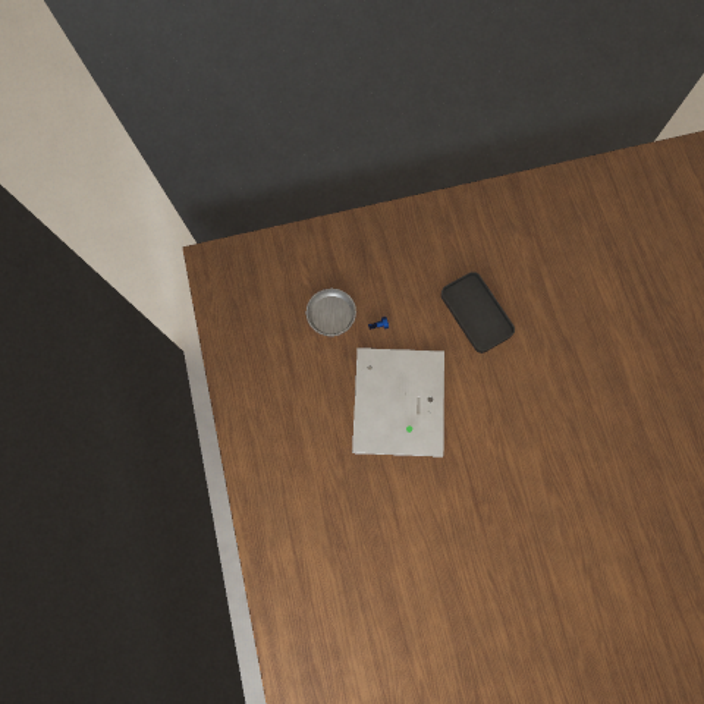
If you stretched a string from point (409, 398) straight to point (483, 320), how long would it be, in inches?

8.1

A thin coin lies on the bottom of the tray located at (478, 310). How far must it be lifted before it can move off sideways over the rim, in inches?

0.5

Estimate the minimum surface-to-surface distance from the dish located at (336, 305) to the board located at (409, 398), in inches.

1.5

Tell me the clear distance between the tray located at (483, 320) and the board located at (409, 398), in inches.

2.1

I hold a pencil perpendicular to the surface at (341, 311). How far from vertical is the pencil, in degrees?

1

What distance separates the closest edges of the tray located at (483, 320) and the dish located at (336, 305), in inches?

6.4

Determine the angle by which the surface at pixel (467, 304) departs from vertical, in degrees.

90

